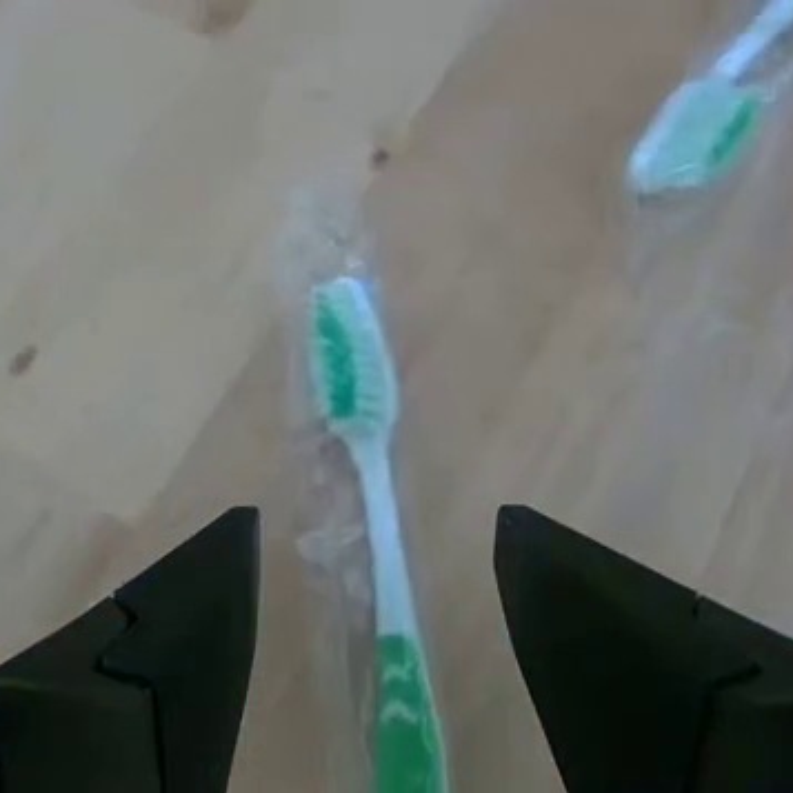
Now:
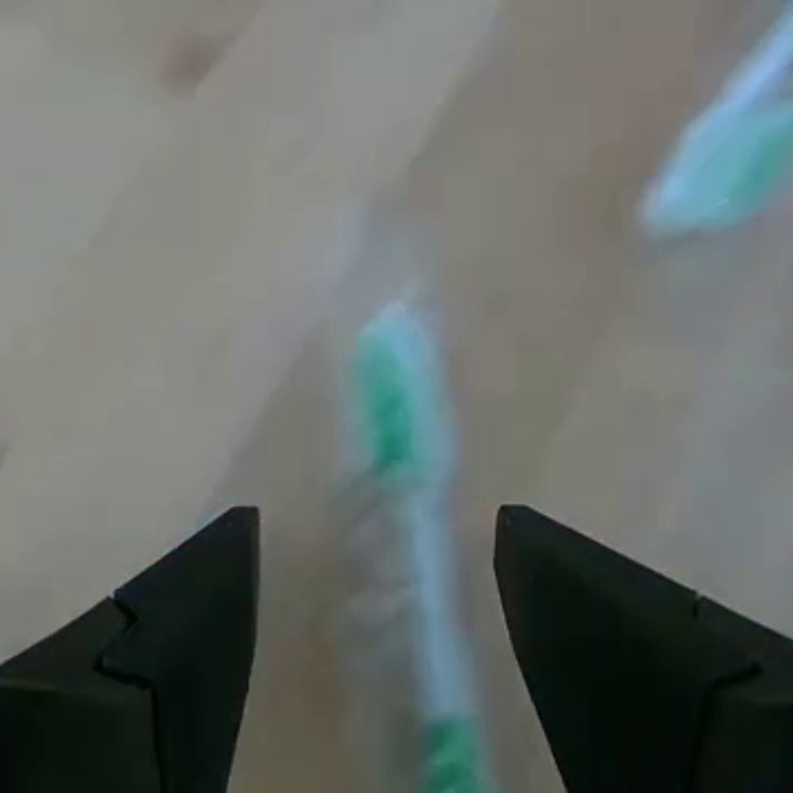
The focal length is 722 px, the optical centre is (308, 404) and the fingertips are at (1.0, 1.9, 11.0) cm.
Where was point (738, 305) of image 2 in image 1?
[701, 265]
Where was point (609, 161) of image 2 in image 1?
[595, 128]
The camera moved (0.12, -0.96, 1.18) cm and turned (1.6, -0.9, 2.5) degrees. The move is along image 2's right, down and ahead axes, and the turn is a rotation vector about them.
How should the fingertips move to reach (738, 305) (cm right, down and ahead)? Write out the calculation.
Match in image 1: (701, 265)
Lens distortion: small
Corrected for the turn = (701, 265) rotated by (-1.6, 0.9, -2.5) degrees = (708, 267)
Parallax in y = 267 - 305 = -38 px
Pixels from centre = 267 - 404 = -137 px
Depth = (focal length × move down - pixels from centre × move ahead) / parallax = (722 × (-0.96) - (-137) × 1.18) / (-38) = (-693.12 - (-161.66)) / (-38) = -531.46 / (-38) = 14.0 cm
Right of the camera = (x - centre x) × depth / focal length = (738 - 308) × 14.0 / 722 = 8.3 cm
Down from the camera = (y - centre y) × depth / focal length = (305 - 404) × 14.0 / 722 = -1.9 cm
From the fingertips = (right, down, depth) - fingertips = (8.3, -1.9, 14.0) - (1.0, 1.9, 11.0) = (7.3, -3.8, 3.0) cm
Is that point where the fingertips would close? no
